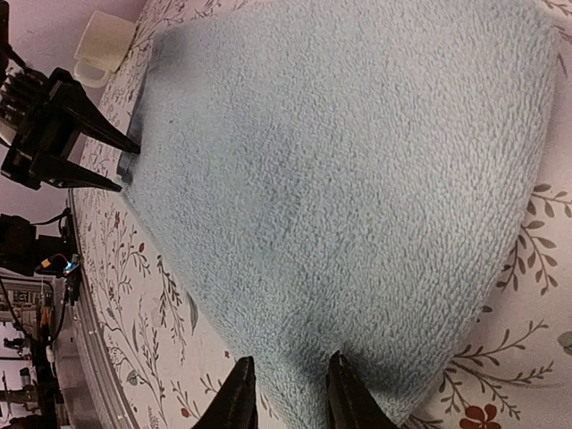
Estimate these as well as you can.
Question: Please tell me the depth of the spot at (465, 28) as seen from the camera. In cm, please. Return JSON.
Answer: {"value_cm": 7.8}

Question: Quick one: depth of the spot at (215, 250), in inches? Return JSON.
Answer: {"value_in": 5.9}

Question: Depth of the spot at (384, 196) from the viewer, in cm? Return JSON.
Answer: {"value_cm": 9.6}

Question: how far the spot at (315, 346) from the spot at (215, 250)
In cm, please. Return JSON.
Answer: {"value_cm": 7.1}

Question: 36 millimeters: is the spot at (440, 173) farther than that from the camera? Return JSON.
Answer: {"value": true}

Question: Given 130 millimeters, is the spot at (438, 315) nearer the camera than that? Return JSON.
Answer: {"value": true}

